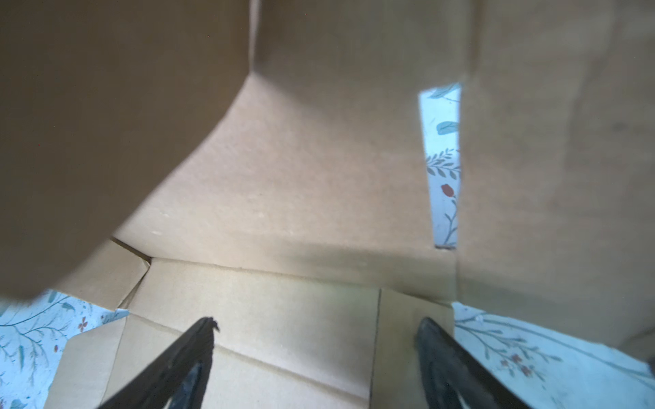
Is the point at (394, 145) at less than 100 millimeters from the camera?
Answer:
Yes.
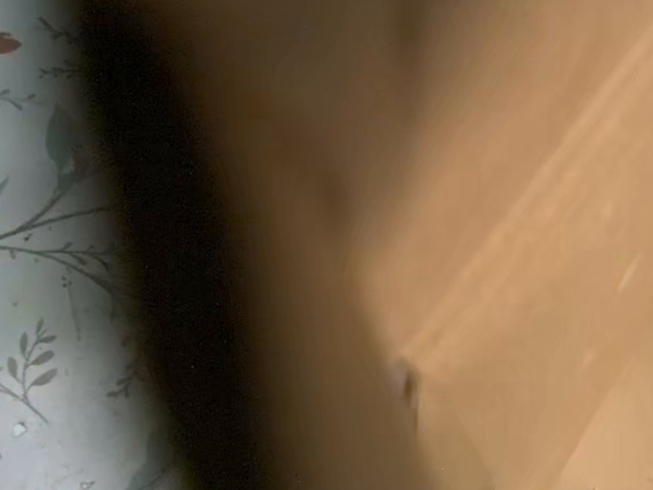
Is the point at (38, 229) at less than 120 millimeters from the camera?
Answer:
No.
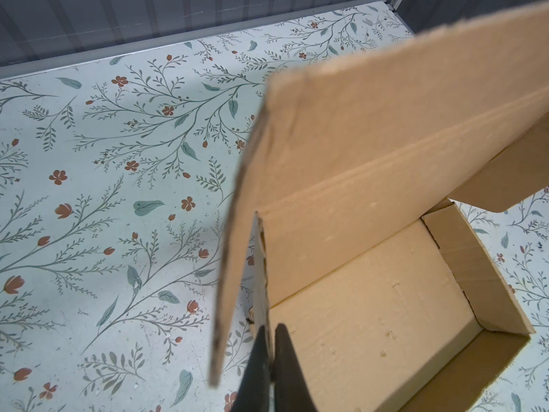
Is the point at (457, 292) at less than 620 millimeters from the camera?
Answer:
Yes.
